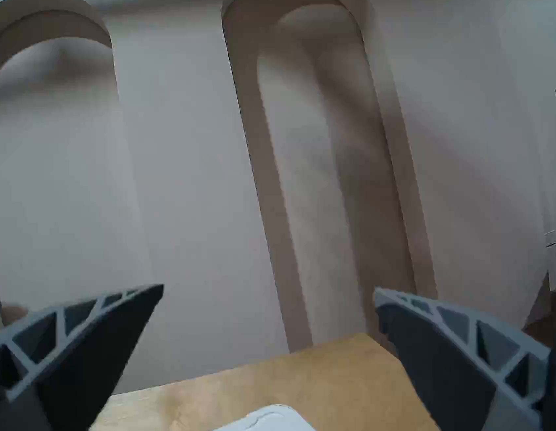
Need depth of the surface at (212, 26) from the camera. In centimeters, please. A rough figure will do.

134

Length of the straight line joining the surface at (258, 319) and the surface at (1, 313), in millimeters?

1224

